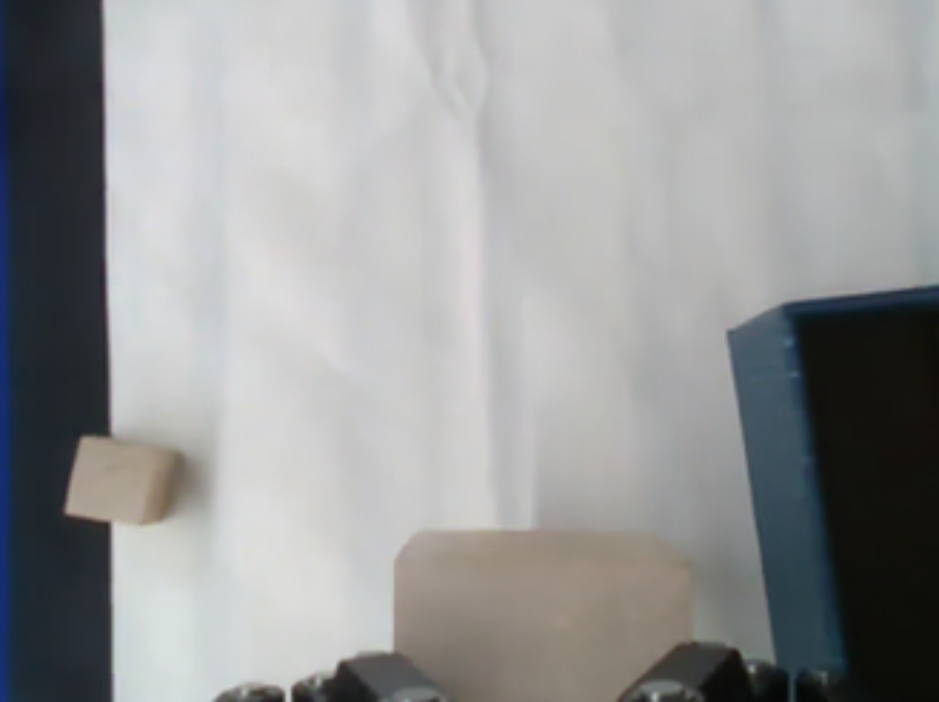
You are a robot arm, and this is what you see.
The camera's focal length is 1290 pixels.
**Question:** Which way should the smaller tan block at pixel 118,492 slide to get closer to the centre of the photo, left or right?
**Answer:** right

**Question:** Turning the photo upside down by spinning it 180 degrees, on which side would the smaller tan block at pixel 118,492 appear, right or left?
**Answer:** right

